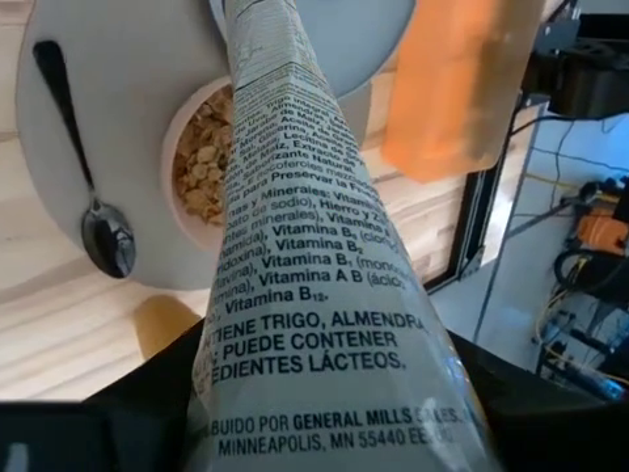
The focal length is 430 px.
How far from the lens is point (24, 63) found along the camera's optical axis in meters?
0.29

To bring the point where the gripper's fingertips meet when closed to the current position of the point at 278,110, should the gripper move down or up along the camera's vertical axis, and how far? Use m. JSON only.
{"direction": "up", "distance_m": 0.044}

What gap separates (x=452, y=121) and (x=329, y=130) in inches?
24.48

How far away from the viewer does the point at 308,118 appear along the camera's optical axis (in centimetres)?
8.2

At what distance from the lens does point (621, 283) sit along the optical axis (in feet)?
13.78

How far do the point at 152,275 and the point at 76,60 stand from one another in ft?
0.72

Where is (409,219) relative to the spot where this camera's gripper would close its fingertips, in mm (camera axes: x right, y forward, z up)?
(150, 586, 45)

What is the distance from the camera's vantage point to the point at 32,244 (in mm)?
344

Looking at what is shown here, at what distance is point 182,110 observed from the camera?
1.113ft

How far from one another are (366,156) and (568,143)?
10.585ft

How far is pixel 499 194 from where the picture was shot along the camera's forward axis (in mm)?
833

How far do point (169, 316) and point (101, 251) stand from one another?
9.5cm

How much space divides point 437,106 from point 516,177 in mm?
327

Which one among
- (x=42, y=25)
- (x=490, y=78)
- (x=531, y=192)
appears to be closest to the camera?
(x=42, y=25)

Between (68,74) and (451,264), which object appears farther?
(451,264)

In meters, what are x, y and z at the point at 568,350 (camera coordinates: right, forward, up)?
(2.849, 5.043, -1.298)

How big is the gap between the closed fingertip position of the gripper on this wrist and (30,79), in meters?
0.31

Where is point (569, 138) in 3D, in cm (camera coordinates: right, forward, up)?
(180.0, 318.1, 69.4)

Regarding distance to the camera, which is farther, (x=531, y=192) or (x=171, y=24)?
(x=531, y=192)

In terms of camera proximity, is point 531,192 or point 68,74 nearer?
point 68,74

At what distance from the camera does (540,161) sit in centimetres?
306.8

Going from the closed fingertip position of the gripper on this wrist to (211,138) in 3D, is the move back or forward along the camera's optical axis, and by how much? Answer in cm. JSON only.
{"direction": "forward", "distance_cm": 26.7}

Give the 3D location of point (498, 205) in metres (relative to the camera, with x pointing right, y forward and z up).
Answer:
(0.350, 0.848, 0.059)

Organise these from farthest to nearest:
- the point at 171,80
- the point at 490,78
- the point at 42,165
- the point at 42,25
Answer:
the point at 490,78
the point at 171,80
the point at 42,165
the point at 42,25

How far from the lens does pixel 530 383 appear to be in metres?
0.07

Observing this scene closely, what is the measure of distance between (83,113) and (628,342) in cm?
565.1

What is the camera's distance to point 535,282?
13.212 feet
